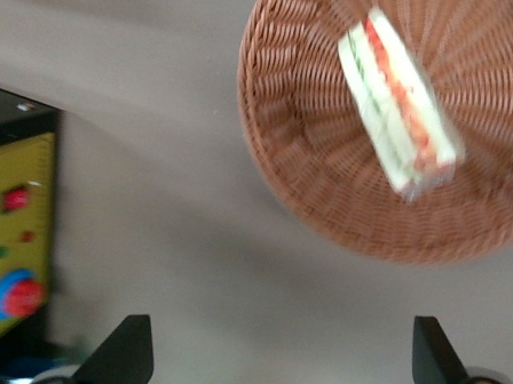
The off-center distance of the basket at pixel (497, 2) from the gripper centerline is 156 millimeters to the right.
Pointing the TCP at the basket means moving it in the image up.
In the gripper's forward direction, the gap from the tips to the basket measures 220 millimeters.
